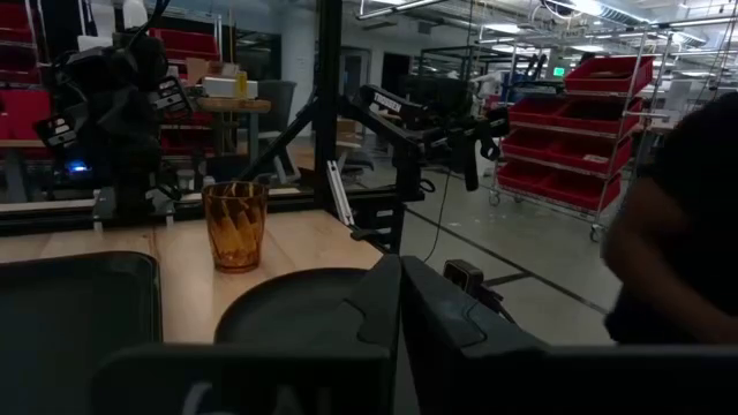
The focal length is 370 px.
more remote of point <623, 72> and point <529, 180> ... Point <529, 180>
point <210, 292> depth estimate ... 1.5 feet
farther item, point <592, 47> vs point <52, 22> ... Point <592, 47>
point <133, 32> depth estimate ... 1.7 feet
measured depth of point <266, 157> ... 2.5 feet
